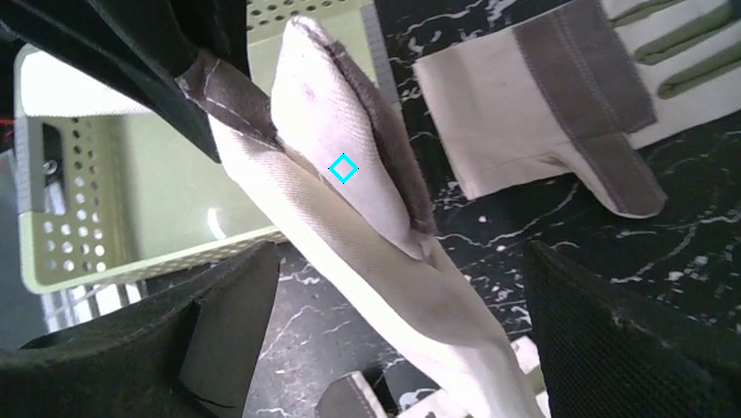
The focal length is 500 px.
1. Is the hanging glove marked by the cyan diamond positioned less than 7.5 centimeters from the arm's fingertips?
Yes.
